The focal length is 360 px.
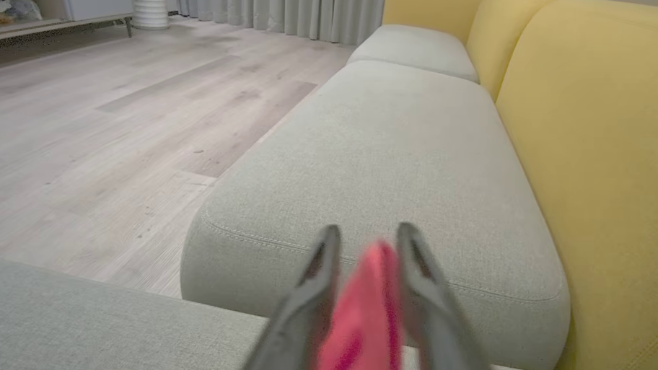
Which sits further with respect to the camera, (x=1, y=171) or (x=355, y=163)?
(x=1, y=171)

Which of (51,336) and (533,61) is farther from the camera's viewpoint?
(533,61)

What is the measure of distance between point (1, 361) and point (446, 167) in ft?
2.03

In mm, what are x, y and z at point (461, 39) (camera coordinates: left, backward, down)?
(-856, -2281, -942)

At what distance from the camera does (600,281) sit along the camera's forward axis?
438 mm

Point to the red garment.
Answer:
(363, 322)

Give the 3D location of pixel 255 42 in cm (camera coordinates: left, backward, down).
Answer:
(57.8, -299.1, -114.0)

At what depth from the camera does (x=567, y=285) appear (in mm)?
500

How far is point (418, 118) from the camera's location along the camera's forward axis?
837 millimetres

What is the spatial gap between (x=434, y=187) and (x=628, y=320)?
315mm

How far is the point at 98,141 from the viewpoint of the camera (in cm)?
134.6

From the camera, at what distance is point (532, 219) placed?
556mm

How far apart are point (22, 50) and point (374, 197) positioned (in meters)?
2.58

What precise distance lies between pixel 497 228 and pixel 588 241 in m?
0.13

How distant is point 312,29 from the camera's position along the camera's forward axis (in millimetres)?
3335

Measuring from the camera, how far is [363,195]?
0.54m

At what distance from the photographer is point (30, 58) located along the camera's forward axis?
2.08 metres

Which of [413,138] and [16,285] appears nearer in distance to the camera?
[16,285]
